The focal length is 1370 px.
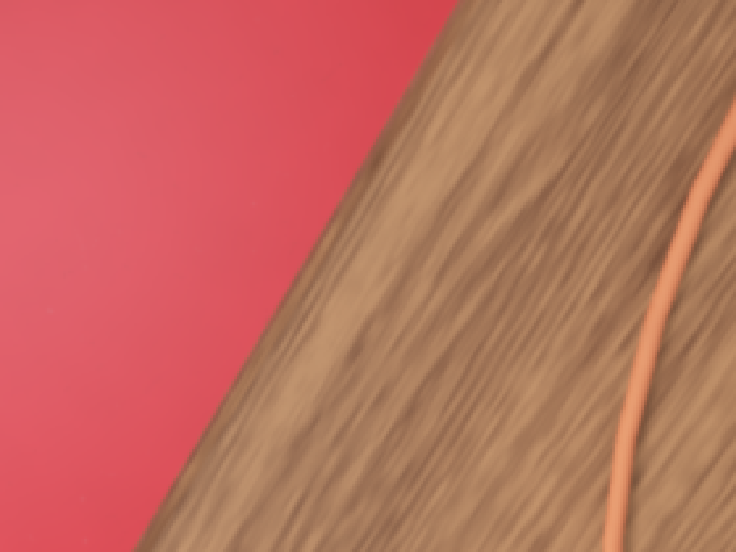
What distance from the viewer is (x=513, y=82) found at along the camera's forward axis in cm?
24.3

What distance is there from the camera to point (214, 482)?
27.2 centimetres

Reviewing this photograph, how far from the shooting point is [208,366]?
95.5 centimetres

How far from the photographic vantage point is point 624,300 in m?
0.254

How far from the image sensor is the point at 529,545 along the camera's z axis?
271 millimetres

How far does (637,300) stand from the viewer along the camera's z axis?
25.4 centimetres

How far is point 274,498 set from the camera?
272 mm

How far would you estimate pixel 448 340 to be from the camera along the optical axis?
0.850 feet

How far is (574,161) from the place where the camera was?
246 millimetres
